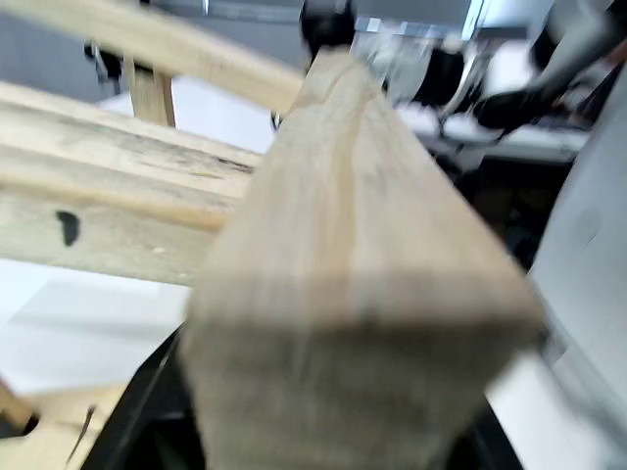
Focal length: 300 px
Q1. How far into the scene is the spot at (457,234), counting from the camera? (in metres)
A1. 0.053 m

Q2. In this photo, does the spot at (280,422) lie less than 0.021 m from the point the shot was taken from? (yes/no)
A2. No

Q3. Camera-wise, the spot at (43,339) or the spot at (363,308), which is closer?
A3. The spot at (363,308)

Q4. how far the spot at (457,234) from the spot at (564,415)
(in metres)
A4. 0.208 m

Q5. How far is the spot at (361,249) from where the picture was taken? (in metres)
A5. 0.048 m

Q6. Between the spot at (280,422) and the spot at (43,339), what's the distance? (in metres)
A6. 0.229 m

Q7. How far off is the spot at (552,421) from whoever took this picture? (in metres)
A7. 0.178 m

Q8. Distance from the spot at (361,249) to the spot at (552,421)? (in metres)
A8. 0.213 m

